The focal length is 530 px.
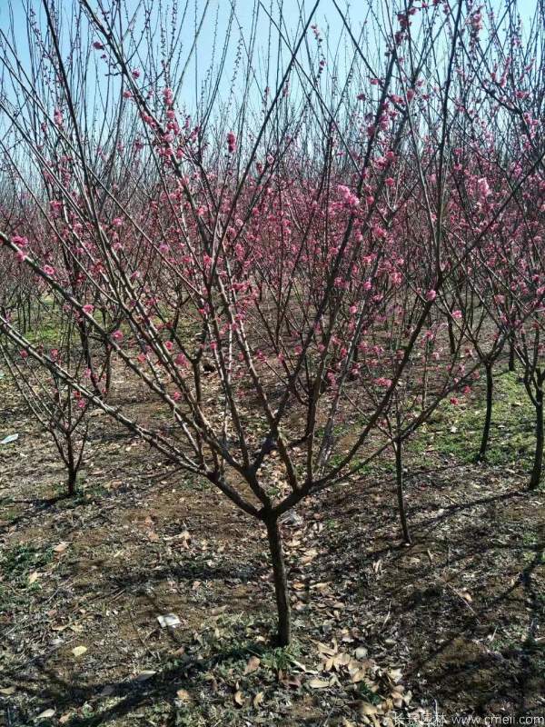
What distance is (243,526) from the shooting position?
3.73 metres

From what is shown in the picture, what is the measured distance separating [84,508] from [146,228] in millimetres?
3314

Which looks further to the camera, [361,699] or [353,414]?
[353,414]

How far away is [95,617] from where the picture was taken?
9.45 feet

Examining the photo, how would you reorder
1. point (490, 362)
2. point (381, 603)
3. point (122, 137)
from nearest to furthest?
point (381, 603) → point (490, 362) → point (122, 137)

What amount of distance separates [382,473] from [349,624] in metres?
1.63

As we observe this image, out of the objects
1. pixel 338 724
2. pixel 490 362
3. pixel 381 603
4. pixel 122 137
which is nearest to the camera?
pixel 338 724

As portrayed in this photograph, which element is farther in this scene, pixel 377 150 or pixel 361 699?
pixel 377 150

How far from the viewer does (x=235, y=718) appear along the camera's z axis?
2.27m

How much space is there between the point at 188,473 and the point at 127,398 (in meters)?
2.08

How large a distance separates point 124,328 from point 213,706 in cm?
734

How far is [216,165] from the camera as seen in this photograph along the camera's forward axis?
6.80m

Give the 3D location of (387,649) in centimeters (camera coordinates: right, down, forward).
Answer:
(56, 140, 262)

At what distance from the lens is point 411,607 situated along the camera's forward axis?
9.36 ft

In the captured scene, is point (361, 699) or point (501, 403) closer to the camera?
point (361, 699)

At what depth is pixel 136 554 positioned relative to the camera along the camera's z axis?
3395 millimetres

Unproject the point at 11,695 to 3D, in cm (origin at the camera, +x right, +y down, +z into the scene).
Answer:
(-119, 151, 243)

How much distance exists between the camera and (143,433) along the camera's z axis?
218 centimetres

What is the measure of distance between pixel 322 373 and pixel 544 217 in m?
2.60

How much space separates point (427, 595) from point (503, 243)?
7.25 feet

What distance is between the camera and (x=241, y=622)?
282 centimetres

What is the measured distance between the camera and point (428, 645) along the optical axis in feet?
8.54

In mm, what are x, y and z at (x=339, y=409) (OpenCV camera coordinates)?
(681, 468, 5449)
